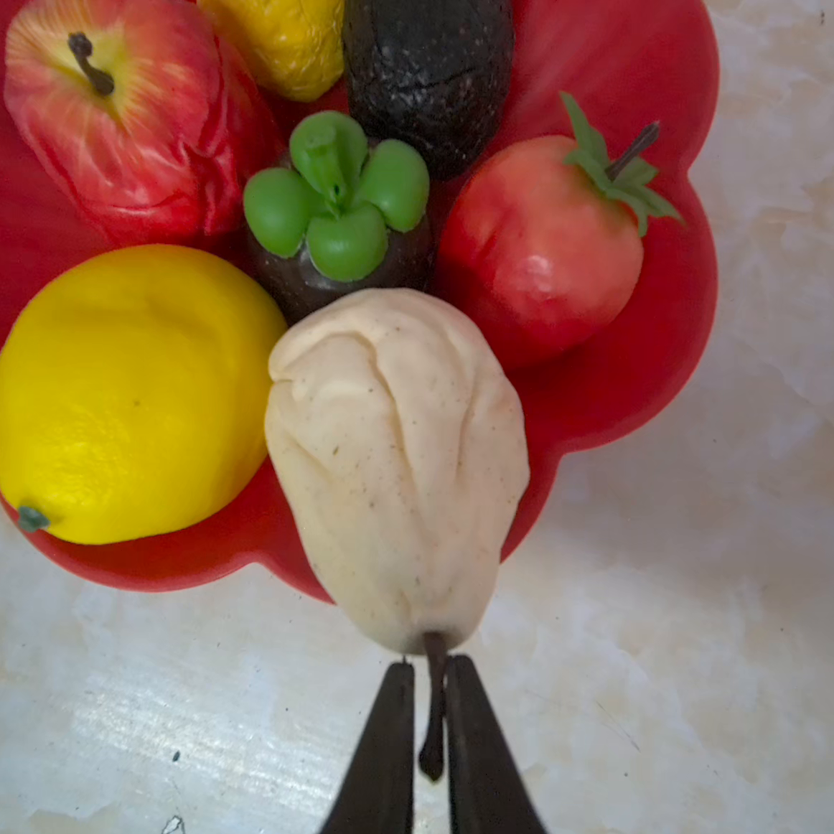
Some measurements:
> Would a leftward sideways sweep of the gripper, in the camera's view, be the direction that could clip the lemon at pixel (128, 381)?
yes
> To widen the gap between the green calyx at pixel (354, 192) and the lemon by moving only the green calyx, should it be shoved right or left in the image?
right
> Going from the top of the image toward the bottom, which do you get to later: the avocado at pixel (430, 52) or the lemon?
the lemon
